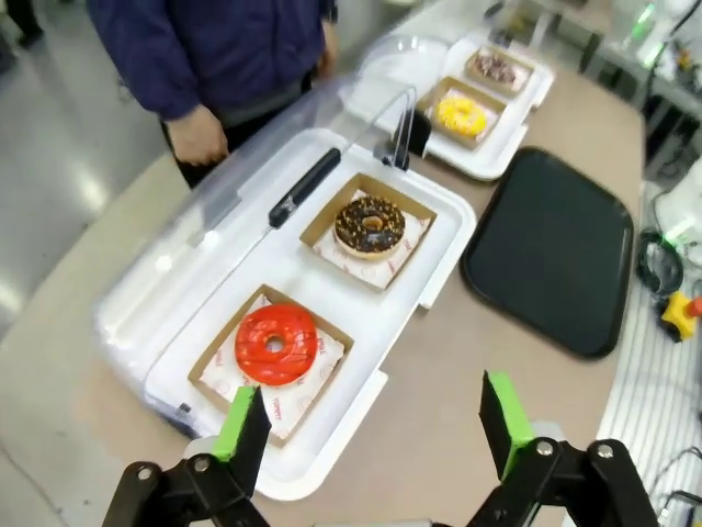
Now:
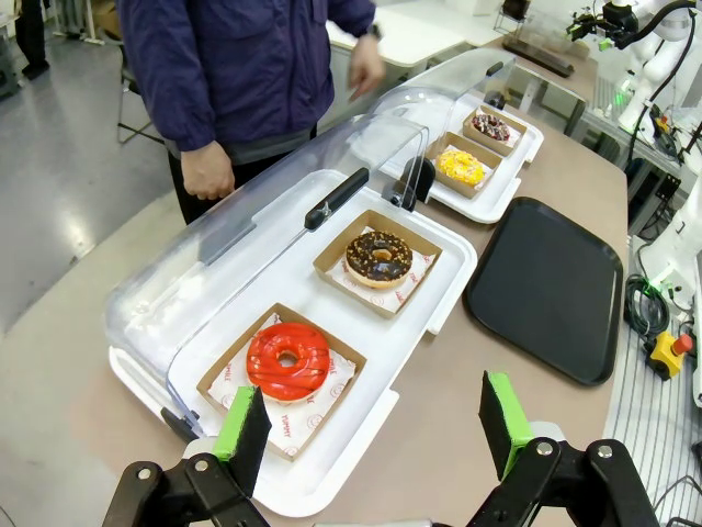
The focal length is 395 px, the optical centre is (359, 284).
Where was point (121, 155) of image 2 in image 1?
[124, 112]
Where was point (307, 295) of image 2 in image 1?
[295, 272]
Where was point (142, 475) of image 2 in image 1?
on the gripper
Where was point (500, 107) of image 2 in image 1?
[506, 45]
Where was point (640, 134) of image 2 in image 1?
[658, 71]
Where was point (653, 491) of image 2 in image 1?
[656, 461]
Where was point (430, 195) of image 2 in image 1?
[427, 150]
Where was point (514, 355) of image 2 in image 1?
[512, 326]
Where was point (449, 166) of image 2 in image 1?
[447, 116]
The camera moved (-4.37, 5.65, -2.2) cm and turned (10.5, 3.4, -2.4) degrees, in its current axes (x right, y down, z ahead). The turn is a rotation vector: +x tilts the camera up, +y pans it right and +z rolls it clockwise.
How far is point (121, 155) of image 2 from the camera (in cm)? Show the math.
Same point in image 1: (124, 112)
Lens distortion: too large to triangulate
Estimated depth ≈ 189.9 cm
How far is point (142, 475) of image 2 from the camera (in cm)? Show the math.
Same point in image 1: it moves with the camera, so can't triangulate
Estimated depth ≈ 8.6 cm
